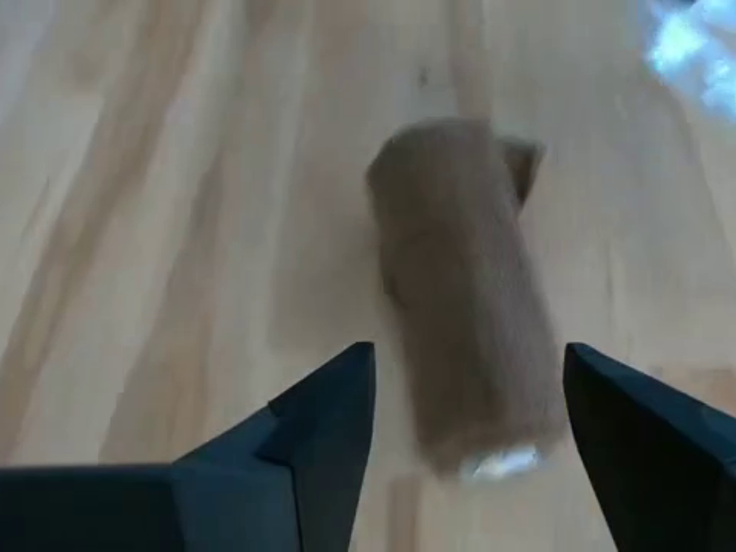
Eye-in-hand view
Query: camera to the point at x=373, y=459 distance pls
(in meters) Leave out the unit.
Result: 0.153
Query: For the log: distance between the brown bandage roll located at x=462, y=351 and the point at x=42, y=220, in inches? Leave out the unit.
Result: 7.1
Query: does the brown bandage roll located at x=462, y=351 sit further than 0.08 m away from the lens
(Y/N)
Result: Y.
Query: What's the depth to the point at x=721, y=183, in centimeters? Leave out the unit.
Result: 18.7
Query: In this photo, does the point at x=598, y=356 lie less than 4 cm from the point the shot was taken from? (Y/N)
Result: N.
